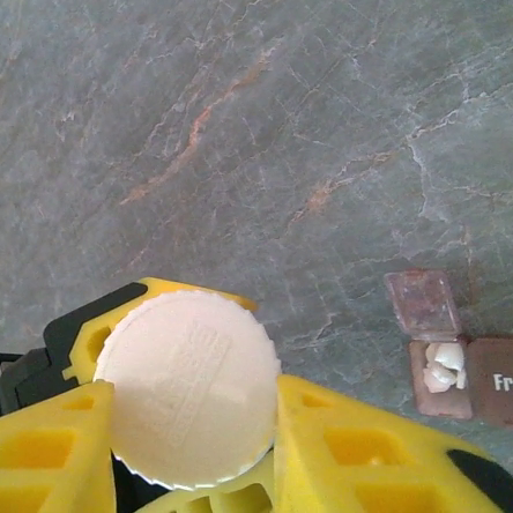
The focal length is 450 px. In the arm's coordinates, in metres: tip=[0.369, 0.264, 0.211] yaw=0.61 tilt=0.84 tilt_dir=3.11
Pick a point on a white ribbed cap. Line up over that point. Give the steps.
White ribbed cap: at (186, 388)
Where the gripper would land: (200, 401)
Offset right in the picture: about -0.003 m
Offset up in the picture: about 0.003 m
Picture right, in the arm's axes = (cos(yaw), sin(yaw)) = (cos(0.61), sin(0.61)) = (0.820, 0.573)
Picture up, in the arm's axes = (-sin(yaw), cos(yaw)) = (-0.573, 0.820)
Move = offset right * picture right + offset up * picture up = -0.003 * (0.820, 0.573) + 0.003 * (-0.573, 0.820) = (-0.004, 0.001) m
Goal = tip + move = (0.369, 0.264) + (-0.004, 0.001) = (0.365, 0.265) m
Distance to move = sqrt((-0.004)^2 + 0.001^2) = 0.004 m
Lined up to begin with (within 0.02 m)? 0.004 < 0.02, so yes
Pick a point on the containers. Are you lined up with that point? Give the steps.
Containers: at (478, 369)
Where the gripper would land: (200, 401)
Offset right in the picture: about 0.020 m
Offset up in the picture: about -0.027 m (measured parallel to the ground, though from here the point appears above the landing spot)
Picture right, in the arm's axes = (cos(yaw), sin(yaw)) = (cos(0.61), sin(0.61)) = (0.820, 0.573)
Picture up, in the arm's axes = (-sin(yaw), cos(yaw)) = (-0.573, 0.820)
Move = offset right * picture right + offset up * picture up = 0.020 * (0.820, 0.573) + (-0.027) * (-0.573, 0.820) = (0.032, -0.011) m
Goal = tip + move = (0.369, 0.264) + (0.032, -0.011) = (0.401, 0.253) m
Distance to move = sqrt(0.032^2 + (-0.011)^2) = 0.034 m
Lined up (within 0.02 m)? 0.034 >= 0.02, so no
